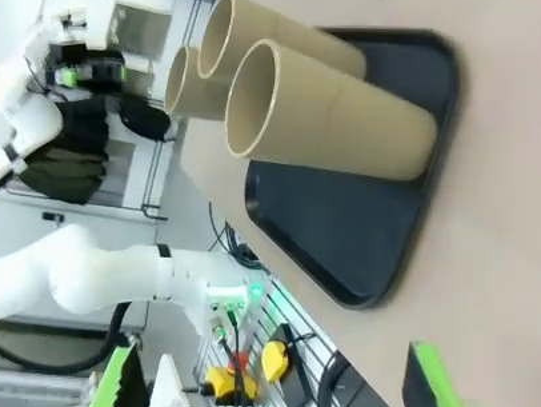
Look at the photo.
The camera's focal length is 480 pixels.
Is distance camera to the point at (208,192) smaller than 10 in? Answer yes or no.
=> No
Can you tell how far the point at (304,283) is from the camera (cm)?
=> Roughly 52.7 cm
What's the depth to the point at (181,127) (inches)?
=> Roughly 169.1 in
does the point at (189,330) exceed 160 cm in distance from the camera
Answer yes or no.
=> Yes
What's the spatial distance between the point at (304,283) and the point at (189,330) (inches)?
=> Roughly 117.2 in
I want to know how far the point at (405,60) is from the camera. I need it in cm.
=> Roughly 43.4 cm
